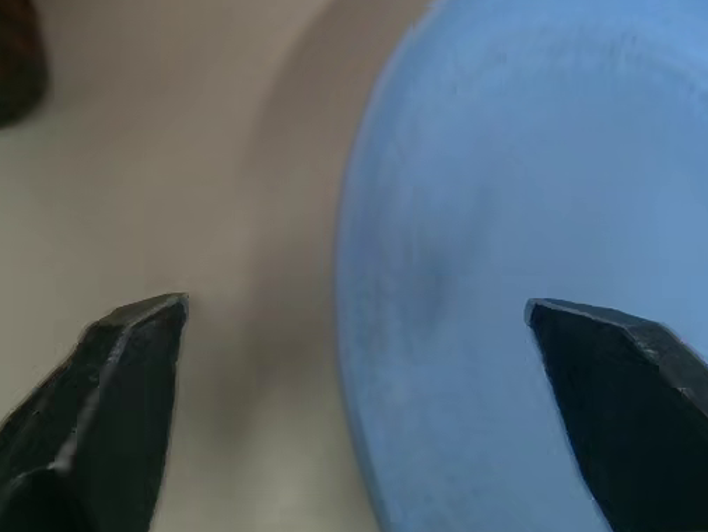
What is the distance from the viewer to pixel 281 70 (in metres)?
0.124

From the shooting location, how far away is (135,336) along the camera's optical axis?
7.6 cm

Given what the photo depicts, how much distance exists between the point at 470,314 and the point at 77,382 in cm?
8.2

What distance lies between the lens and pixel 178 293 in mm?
102

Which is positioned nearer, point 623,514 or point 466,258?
point 623,514

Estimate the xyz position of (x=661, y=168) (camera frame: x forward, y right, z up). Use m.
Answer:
(0.168, 0.091, 0.029)

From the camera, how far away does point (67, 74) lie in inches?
4.19

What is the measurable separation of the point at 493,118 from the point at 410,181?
3.4cm

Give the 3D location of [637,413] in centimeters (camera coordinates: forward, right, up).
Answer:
(7.7, 3.8, -2.0)

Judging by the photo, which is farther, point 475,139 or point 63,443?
point 475,139

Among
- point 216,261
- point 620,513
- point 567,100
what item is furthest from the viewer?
point 567,100

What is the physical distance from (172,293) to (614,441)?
77mm

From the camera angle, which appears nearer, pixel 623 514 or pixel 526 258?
pixel 623 514

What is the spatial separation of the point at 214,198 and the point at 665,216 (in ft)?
0.428

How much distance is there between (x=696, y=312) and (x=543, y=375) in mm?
69

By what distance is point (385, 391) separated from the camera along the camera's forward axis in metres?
0.115

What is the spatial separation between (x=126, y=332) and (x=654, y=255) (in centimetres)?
14.7

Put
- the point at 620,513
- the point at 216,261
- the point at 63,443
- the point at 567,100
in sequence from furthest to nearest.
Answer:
the point at 567,100 → the point at 216,261 → the point at 620,513 → the point at 63,443

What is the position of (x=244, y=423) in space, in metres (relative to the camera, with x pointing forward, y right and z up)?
(0.104, -0.021, -0.030)

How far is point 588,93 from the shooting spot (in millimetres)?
158

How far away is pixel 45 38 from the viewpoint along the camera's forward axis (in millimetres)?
106

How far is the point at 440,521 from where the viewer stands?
11.0cm

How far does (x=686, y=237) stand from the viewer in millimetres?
168
